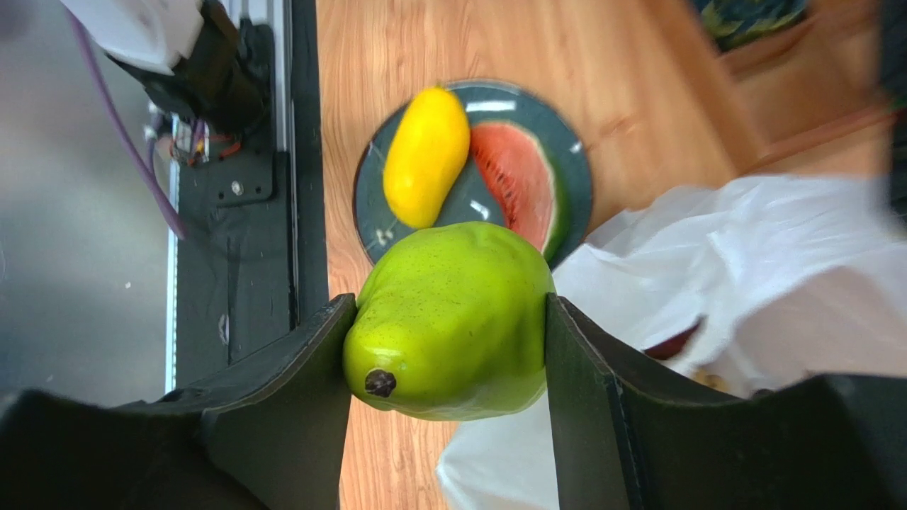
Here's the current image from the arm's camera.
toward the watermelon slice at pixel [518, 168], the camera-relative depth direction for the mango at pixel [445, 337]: farther
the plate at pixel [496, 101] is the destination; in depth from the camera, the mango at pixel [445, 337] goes farther
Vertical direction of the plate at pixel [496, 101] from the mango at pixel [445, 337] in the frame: up
